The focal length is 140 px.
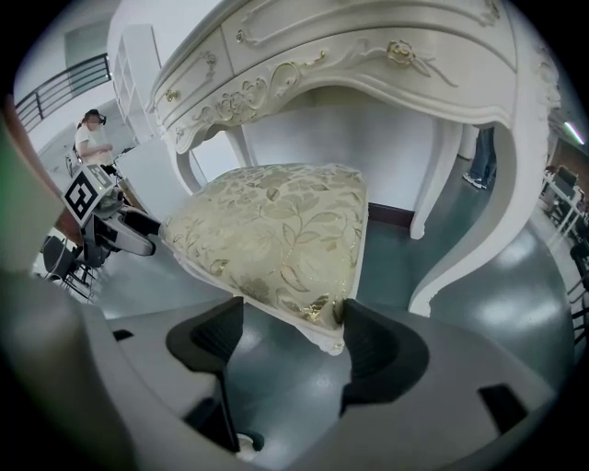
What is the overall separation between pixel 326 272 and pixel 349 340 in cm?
4.6

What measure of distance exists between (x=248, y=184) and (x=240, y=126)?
68.4cm

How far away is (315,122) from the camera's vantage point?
1.598ft

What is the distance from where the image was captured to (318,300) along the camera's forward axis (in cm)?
7.6

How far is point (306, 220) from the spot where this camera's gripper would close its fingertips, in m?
0.065

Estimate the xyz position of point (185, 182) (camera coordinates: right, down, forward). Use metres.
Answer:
(-0.450, -0.208, 0.476)

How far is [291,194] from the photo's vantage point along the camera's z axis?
12.8 centimetres

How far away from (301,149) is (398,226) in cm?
61.8

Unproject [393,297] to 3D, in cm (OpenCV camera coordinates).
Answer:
(38.1, 24.8, 43.2)

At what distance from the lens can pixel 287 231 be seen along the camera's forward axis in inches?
4.16

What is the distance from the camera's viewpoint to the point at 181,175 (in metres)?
0.452

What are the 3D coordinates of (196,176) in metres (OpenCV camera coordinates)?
(-0.912, -0.531, 1.102)

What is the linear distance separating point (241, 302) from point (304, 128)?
2.213ft

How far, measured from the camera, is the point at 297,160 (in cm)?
66.0

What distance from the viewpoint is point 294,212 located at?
116 mm

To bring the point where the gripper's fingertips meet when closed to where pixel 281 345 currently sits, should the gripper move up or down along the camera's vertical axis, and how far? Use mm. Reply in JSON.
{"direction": "down", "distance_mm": 321}

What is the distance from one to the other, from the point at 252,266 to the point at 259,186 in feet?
0.296

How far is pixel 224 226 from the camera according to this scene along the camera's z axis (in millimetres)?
119

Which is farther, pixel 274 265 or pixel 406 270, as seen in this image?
pixel 406 270

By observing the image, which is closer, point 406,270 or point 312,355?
point 312,355

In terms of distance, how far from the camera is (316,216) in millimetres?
111

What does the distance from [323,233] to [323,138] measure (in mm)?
595

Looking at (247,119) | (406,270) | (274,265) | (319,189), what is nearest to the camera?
(274,265)

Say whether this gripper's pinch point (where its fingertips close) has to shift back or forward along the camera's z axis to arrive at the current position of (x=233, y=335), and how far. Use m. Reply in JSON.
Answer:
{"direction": "back", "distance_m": 0.038}

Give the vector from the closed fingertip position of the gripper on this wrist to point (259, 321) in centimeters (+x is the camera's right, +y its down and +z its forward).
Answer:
(-11.5, 27.4, 34.4)

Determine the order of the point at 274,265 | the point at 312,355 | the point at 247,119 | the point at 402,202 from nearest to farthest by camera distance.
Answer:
the point at 274,265
the point at 247,119
the point at 312,355
the point at 402,202

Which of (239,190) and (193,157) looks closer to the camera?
(239,190)
